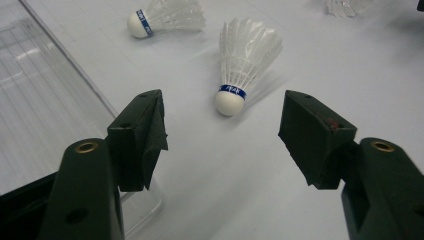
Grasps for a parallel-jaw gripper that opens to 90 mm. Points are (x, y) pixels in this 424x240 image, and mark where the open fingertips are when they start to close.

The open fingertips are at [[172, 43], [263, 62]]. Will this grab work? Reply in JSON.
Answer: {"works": false, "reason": "finger_hits_object"}

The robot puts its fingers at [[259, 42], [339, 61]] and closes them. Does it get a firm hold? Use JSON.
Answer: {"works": false, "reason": "finger_hits_object"}

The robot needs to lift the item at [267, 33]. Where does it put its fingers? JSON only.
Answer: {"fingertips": [[209, 45], [286, 62]]}

